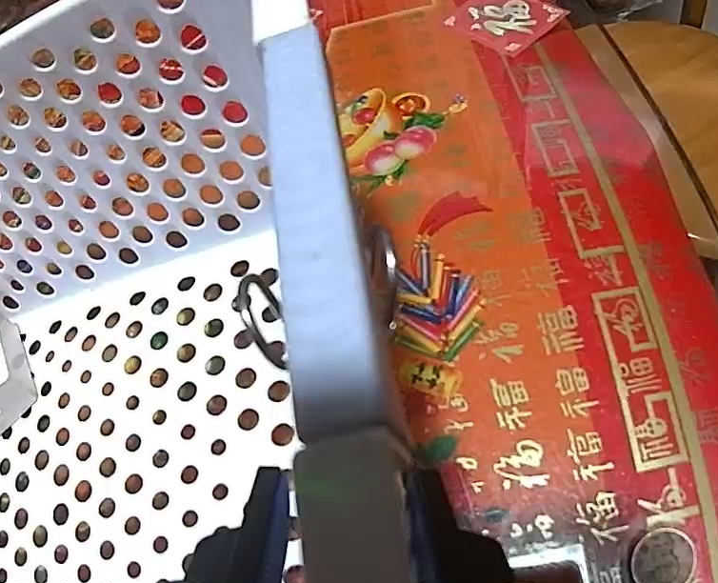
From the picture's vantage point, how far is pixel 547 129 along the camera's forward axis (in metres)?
0.24

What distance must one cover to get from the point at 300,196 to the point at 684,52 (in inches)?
36.15

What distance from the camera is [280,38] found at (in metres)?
0.10

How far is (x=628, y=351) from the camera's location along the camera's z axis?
18.9 cm

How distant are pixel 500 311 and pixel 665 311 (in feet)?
0.20

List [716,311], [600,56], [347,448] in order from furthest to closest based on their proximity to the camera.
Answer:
[600,56], [716,311], [347,448]

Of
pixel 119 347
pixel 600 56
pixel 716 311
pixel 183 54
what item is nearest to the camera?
pixel 183 54

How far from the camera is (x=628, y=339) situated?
191mm

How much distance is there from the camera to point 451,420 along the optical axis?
19.3 centimetres

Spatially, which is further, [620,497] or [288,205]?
[620,497]

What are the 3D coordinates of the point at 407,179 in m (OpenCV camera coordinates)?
(0.021, -0.048, 0.248)

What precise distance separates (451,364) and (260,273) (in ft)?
0.25

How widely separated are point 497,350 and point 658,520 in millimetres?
82

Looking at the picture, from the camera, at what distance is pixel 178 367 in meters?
0.20

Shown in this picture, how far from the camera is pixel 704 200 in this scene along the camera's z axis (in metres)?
0.21

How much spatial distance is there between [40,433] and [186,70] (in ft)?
0.49

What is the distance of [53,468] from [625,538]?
8.11 inches

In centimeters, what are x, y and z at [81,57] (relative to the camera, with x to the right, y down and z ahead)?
(-8.7, -7.6, 16.0)

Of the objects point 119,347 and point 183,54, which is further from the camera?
point 119,347

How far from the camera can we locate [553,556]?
163 mm

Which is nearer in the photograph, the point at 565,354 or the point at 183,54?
the point at 183,54

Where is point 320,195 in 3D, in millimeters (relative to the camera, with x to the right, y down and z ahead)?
(-6, -14, 85)

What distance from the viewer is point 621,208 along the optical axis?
217mm
